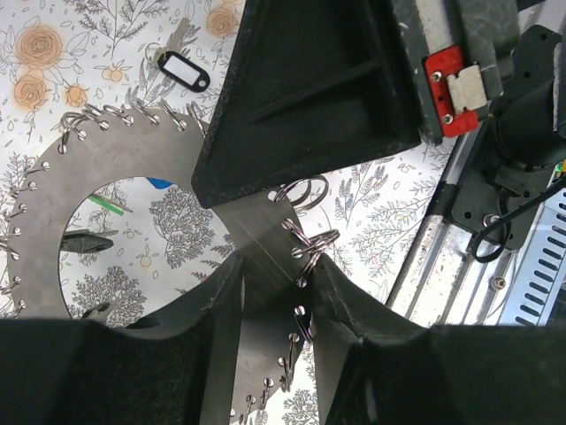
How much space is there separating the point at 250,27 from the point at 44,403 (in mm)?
101

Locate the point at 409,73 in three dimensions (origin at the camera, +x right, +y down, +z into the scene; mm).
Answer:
(29, -33, 79)

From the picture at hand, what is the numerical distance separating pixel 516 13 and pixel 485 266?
10.86 inches

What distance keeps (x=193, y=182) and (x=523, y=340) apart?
11.3 centimetres

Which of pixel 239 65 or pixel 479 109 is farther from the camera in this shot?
pixel 239 65

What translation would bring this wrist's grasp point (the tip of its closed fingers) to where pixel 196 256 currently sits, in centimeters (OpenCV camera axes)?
(-7.0, 1.4, 13.9)

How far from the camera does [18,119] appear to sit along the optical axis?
292mm

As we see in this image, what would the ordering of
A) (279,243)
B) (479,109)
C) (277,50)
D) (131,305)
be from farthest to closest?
(131,305) > (279,243) > (277,50) > (479,109)

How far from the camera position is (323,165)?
0.107 metres

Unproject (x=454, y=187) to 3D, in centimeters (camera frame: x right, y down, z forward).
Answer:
(14.9, -2.6, 30.2)

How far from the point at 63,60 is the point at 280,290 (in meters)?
0.303

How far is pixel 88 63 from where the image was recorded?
29.8cm

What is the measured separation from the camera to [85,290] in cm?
28.2

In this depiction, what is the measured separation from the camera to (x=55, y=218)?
14.6 centimetres

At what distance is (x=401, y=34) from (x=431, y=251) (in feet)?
0.833

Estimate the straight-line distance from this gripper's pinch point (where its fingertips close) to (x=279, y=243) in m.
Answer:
0.019

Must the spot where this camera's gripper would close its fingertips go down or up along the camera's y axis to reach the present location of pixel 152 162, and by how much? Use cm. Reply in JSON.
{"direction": "up", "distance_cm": 4.0}

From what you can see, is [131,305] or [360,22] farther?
[131,305]

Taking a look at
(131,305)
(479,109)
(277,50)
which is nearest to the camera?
(479,109)

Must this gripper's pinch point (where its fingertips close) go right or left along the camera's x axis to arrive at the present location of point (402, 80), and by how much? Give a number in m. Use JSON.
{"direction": "right", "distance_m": 0.034}

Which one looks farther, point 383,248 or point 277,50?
point 383,248

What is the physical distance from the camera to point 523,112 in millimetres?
266

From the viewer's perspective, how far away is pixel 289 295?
0.132 meters

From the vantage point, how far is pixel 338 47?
98 millimetres

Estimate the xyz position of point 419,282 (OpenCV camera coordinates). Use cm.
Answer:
(11.6, 5.6, 29.5)

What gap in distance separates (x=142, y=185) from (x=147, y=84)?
0.293ft

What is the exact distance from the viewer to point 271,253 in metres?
0.133
